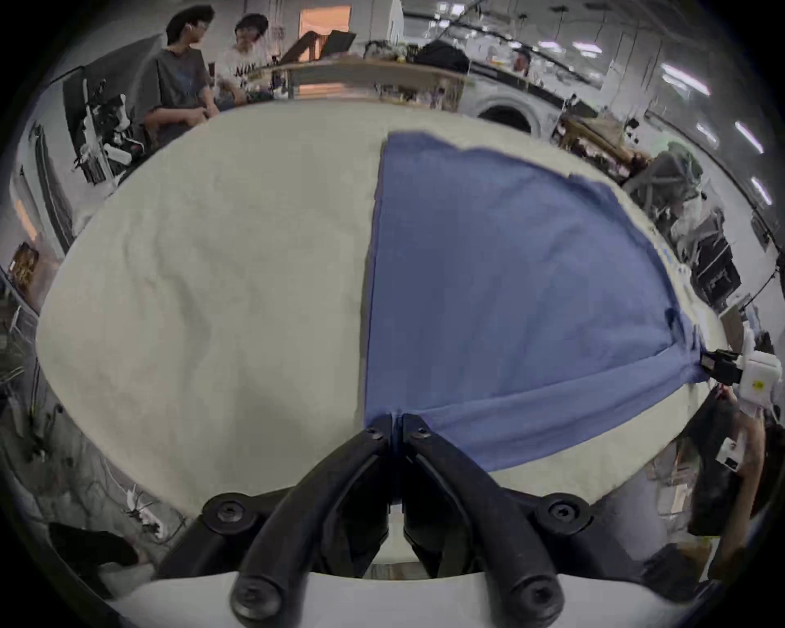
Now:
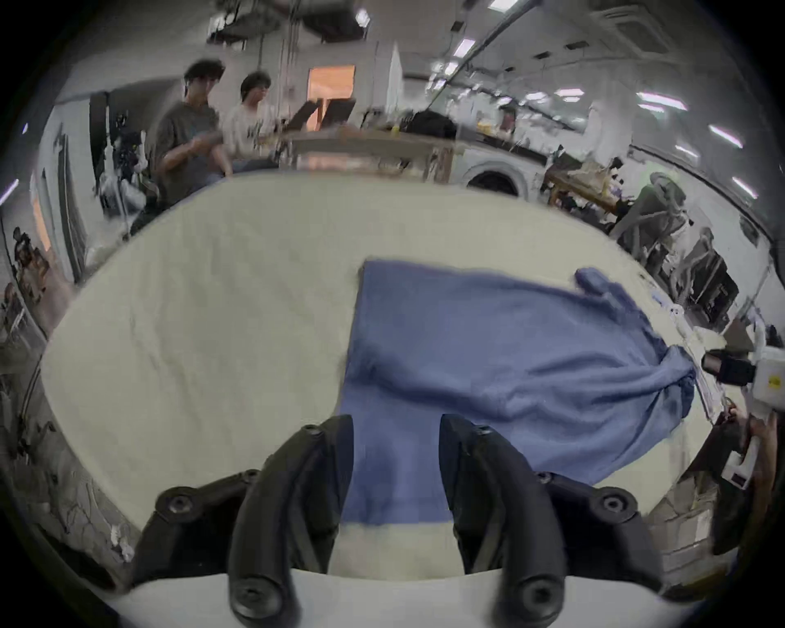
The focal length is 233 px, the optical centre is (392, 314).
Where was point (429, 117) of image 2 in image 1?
[439, 47]
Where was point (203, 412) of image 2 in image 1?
[210, 326]
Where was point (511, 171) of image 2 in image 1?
[524, 108]
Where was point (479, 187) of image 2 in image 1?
[491, 119]
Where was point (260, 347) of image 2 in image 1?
[278, 246]
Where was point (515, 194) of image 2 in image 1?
[528, 131]
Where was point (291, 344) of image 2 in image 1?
[315, 239]
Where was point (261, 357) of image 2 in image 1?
[281, 256]
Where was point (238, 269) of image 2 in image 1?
[245, 179]
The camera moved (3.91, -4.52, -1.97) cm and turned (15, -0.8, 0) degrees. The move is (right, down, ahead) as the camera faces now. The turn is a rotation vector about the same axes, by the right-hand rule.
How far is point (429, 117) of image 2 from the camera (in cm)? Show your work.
In image 1: (439, 47)
Lens distortion: too large to triangulate
Depth by eye ≈ 88.7 cm
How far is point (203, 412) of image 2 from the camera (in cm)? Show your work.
In image 1: (210, 326)
Lens distortion: too large to triangulate
Depth by eye ≈ 15.8 cm
